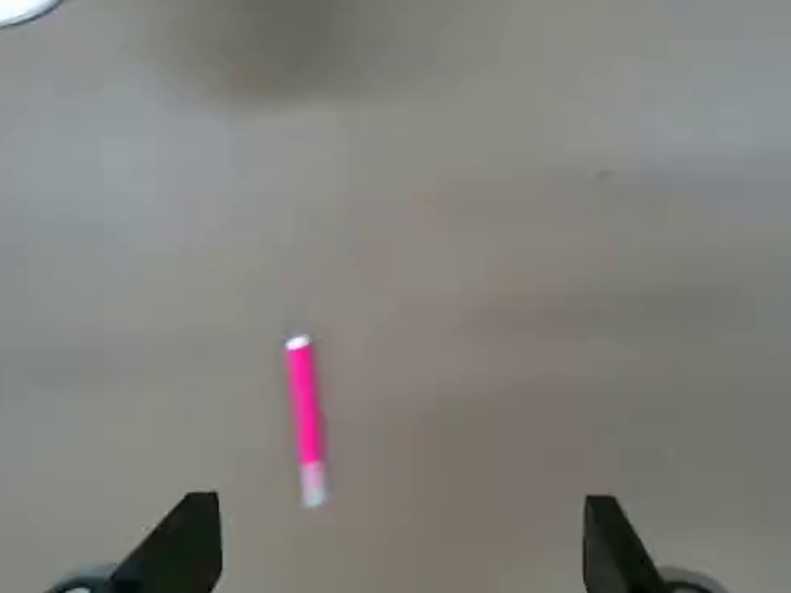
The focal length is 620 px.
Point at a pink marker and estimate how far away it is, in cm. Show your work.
Position in the image: (304, 419)
Edge pixels: (298, 336), (316, 505)
Apparent span = sqrt((316 - 298)**2 + (505 - 336)**2) = 170 px
Physical span ~ 13.5 cm
Distance = focal length * physical span / apparent span = 620 * 13.5 / 170 = 49.2 cm
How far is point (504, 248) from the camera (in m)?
0.450
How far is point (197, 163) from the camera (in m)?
0.428
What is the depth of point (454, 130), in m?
0.432
